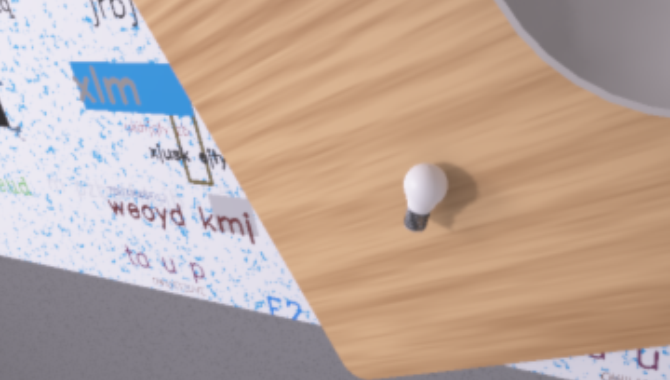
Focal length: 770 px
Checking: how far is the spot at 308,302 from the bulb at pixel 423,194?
14 cm.
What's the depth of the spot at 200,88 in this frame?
43 cm.
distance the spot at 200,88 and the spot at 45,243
24 cm.
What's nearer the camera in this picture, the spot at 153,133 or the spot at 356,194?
The spot at 356,194.
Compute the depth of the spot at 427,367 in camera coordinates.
44 cm.
